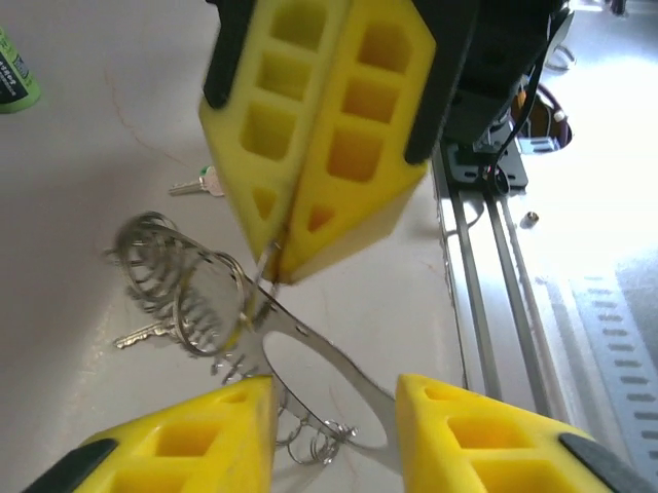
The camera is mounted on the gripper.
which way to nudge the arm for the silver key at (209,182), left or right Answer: Left.
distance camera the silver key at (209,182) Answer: 33.3 centimetres.
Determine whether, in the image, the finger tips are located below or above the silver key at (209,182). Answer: Below.
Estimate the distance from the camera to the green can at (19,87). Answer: 36.3 centimetres.
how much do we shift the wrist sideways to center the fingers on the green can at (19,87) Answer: Left 28.6 centimetres.
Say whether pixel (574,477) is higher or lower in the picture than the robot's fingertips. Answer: Lower.
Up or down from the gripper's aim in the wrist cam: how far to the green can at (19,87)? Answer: Up 4.4 centimetres.
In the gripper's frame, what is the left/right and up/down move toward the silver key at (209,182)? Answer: Left 10.3 centimetres, down 2.5 centimetres.
